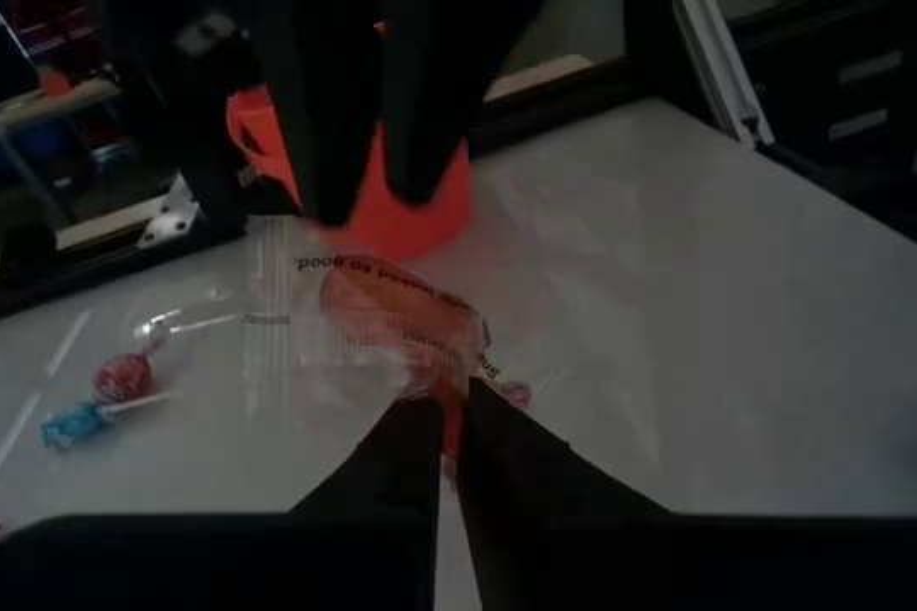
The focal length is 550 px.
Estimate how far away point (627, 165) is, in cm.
36.6
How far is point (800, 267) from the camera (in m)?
0.249
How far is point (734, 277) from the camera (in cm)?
25.8
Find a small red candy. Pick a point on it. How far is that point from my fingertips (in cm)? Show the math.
Where the fingertips would meet: at (456, 406), depth ≈ 11.0 cm
Small red candy: at (123, 379), depth ≈ 32.0 cm
Ahead = object depth - fingertip depth = 32.0 - 11.0 = 21.0 cm
Right of the fingertips ≈ -17.5 cm
Down from the fingertips ≈ 2.1 cm
Total distance = √(ahead² + right² + down²) = √(21.0² + (-17.5)² + 2.1²) = 27.4 cm
